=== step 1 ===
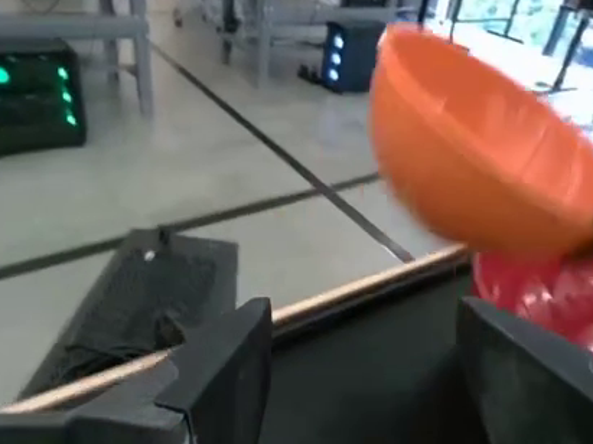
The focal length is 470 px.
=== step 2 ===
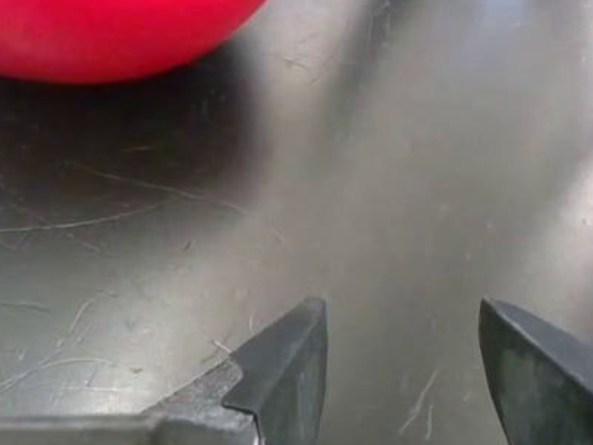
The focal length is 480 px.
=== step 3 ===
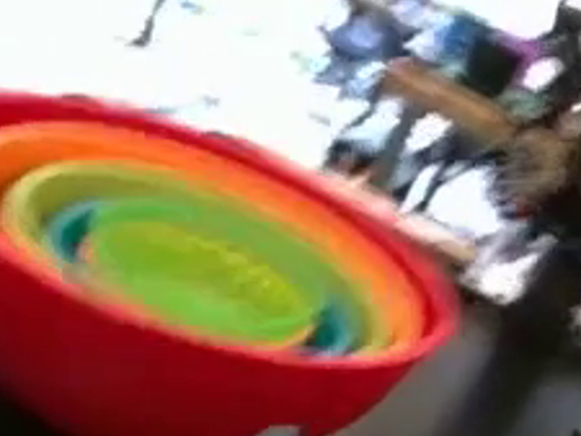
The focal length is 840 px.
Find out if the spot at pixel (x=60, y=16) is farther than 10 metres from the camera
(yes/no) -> no
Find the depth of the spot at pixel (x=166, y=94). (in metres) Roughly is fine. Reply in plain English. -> Approximately 3.8 metres.
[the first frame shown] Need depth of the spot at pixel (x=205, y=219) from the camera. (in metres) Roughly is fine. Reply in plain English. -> About 2.2 metres.
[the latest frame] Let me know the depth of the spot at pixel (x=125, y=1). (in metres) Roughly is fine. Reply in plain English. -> It's roughly 4.1 metres from the lens.
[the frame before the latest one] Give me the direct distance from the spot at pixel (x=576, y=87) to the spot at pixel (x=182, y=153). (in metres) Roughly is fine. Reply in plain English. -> Somewhere around 0.3 metres.
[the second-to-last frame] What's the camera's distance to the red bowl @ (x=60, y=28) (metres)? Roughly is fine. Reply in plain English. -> Roughly 0.2 metres.
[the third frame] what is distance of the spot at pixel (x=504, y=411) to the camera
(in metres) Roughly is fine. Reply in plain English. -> Maybe 0.6 metres.
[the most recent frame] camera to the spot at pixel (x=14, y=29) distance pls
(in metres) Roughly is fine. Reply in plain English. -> It's about 4.0 metres away.
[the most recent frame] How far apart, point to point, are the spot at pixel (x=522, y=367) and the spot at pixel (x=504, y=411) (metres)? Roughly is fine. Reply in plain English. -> roughly 0.1 metres
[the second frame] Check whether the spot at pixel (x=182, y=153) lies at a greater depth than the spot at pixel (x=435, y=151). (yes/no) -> no
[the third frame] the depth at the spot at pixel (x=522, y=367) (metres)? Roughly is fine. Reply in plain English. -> It's 0.7 metres away.
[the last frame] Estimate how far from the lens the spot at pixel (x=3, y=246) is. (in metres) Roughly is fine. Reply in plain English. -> It's about 0.3 metres away.
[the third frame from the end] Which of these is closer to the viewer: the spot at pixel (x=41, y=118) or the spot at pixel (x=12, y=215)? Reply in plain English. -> That's the spot at pixel (x=12, y=215).
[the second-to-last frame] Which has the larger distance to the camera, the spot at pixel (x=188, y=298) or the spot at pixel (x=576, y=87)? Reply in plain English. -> The spot at pixel (x=576, y=87) is the more distant one.
